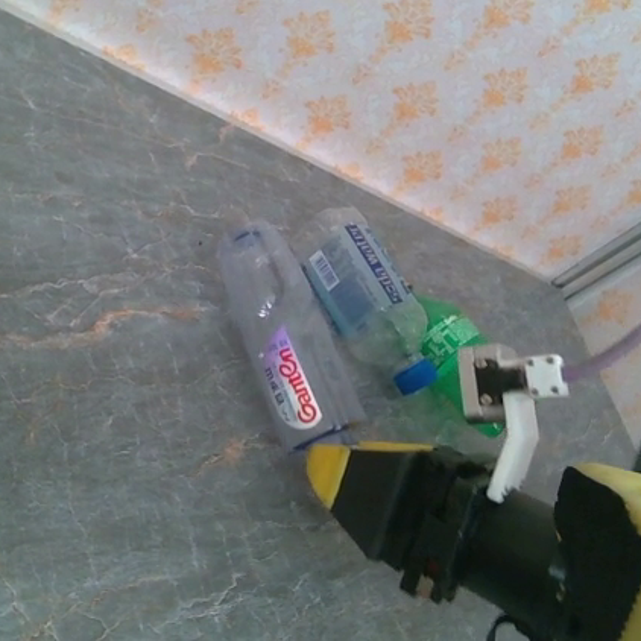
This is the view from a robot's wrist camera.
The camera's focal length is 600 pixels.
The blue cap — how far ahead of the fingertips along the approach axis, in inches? About 12.6 in.
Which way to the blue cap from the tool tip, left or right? Right.
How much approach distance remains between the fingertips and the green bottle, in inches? 14.1 in ahead.
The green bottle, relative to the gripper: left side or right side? Right.
